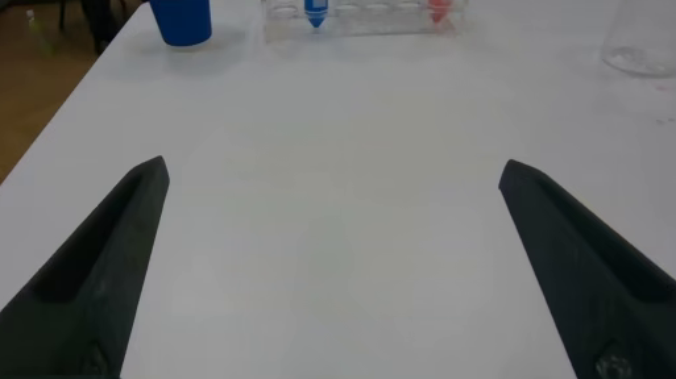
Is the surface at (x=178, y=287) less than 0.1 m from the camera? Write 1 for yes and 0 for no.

0

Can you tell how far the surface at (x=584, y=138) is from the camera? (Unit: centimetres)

From the lens, the surface at (x=584, y=138) is about 37.2 cm away.

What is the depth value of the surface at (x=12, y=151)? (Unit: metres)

The estimated depth of the surface at (x=12, y=151) from the camera is 1.487 m.

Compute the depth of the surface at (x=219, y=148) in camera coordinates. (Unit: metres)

The surface at (x=219, y=148) sits 0.355 m from the camera.

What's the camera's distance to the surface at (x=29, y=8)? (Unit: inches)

The surface at (x=29, y=8) sits 101.8 in from the camera.

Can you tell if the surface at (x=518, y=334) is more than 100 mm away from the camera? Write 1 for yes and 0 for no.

1

